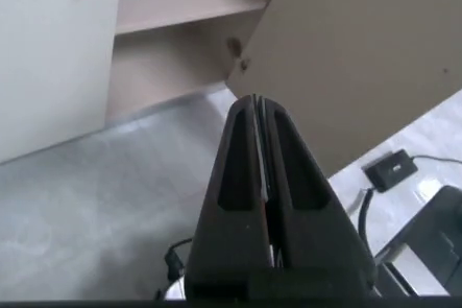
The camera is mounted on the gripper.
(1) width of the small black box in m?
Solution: Approximately 0.10 meters
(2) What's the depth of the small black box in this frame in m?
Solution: Approximately 1.22 meters
